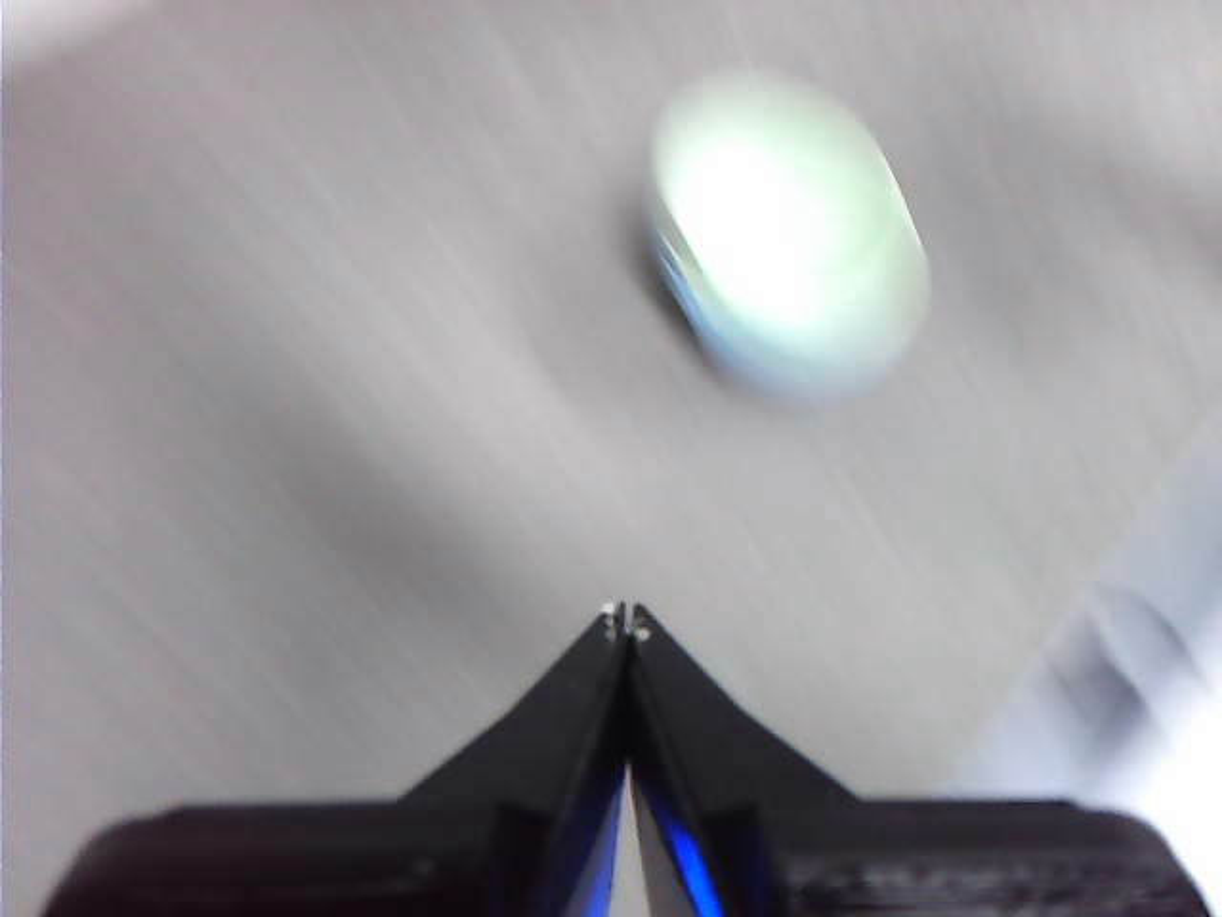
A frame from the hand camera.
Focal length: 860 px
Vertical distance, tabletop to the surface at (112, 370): 0.0 centimetres.
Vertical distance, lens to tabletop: 45.6 centimetres.
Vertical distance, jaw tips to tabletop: 32.5 centimetres.
